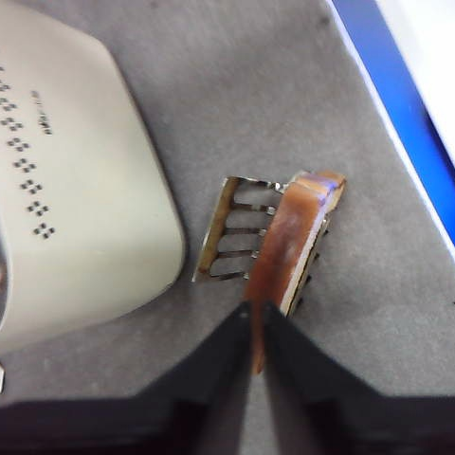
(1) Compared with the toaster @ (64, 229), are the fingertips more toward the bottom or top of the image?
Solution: Bottom
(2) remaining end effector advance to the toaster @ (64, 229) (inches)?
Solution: Roughly 5.3 inches
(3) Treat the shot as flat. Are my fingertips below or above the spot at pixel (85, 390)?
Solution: Above
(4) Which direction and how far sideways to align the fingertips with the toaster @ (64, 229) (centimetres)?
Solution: Left 11.5 centimetres
